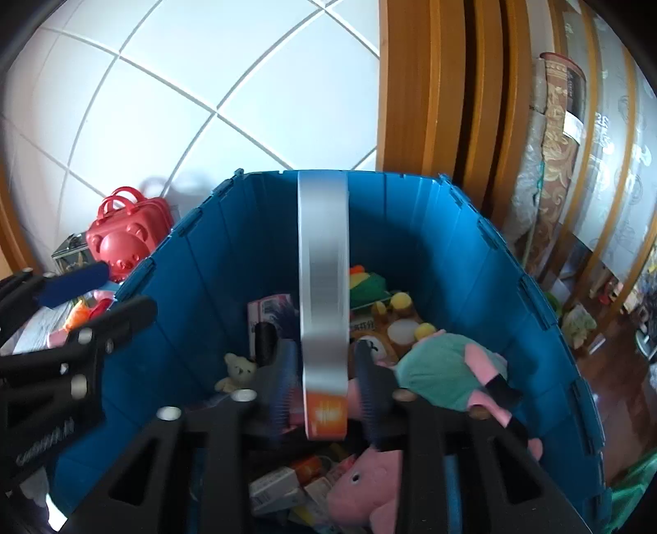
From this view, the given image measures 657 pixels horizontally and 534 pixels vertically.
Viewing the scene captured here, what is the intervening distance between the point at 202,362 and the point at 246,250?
22.3 centimetres

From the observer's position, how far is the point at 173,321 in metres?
0.24

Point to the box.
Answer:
[322,287]

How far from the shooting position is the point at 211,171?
619 mm

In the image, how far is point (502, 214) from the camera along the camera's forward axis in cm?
69.0

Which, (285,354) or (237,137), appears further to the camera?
(237,137)

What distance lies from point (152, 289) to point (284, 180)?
1.065 feet

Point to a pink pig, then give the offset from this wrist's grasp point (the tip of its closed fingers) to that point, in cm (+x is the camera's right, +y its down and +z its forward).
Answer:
(361, 484), offset (3.1, 13.7, 3.3)

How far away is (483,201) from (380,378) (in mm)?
826

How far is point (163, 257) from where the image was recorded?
0.765 ft

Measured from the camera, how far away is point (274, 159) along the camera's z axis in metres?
0.64

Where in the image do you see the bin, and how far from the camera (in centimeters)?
[197, 287], 29.5 centimeters

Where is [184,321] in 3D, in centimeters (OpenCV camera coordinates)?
(-16.5, 4.8, 26.6)

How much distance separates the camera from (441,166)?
1.853 ft

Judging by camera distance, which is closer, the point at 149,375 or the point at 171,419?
the point at 171,419

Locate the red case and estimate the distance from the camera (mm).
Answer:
[122, 242], 524 mm

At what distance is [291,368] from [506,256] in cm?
24.3

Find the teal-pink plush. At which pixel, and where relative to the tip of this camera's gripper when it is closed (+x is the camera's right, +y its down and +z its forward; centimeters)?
[444,365], offset (9.3, 3.0, 4.6)

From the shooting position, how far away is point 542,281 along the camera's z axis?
35.30 inches

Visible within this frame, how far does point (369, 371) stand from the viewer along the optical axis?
0.09m

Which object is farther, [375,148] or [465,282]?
[375,148]

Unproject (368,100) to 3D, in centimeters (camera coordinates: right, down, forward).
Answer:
(12.0, -49.1, 55.8)
